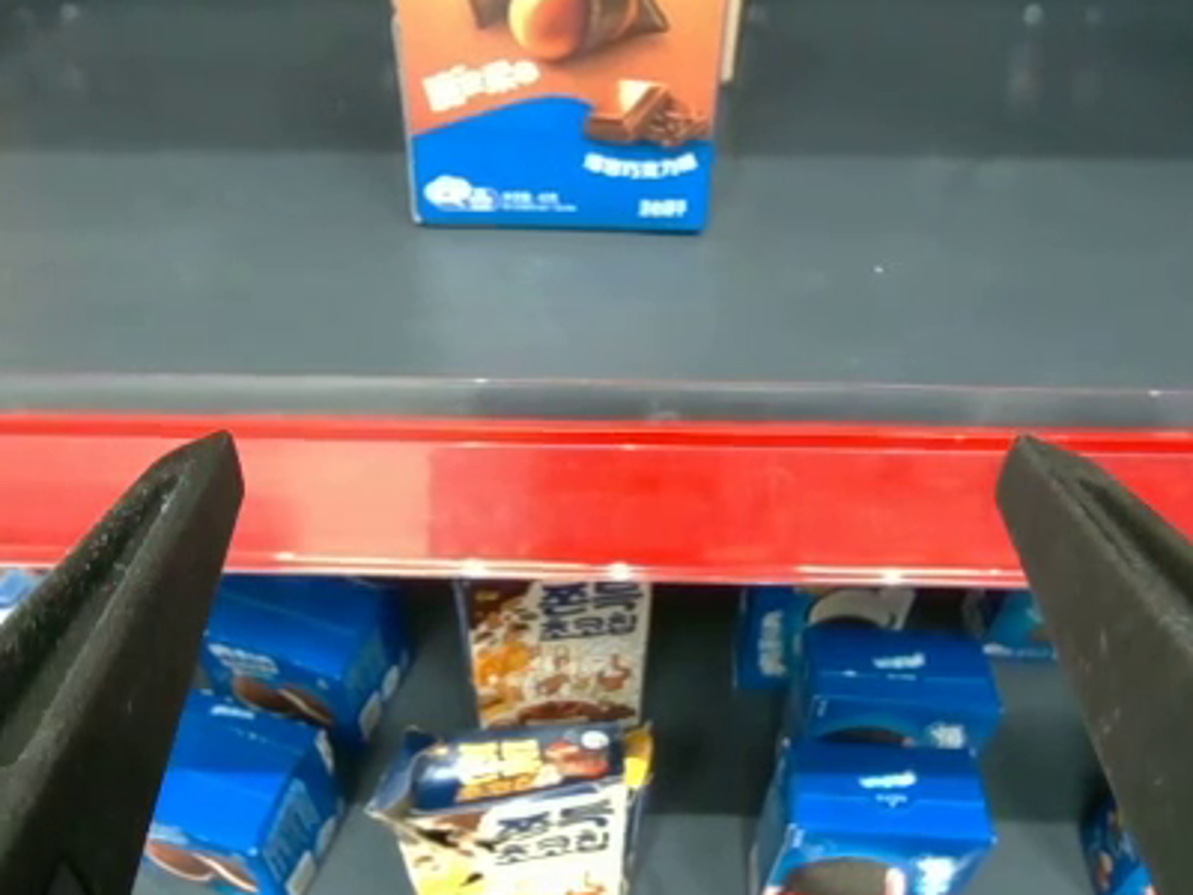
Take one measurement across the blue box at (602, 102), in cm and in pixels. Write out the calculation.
Actual size ≈ 8.1 cm
Endpoints: (404, 102), (717, 102)
Size in the image = 717 - 404 = 313 px
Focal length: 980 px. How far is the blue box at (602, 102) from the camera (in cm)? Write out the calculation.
Depth = focal length * actual size / size in the image = 980 * 8.1 / 313 = 25.4 cm
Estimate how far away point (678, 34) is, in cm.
24.0
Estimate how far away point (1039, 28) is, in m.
0.377
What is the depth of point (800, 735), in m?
0.489
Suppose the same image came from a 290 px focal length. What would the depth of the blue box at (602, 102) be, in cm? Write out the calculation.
Depth = focal length * actual size / size in the image = 290 * 8.1 / 313 = 7.5 cm
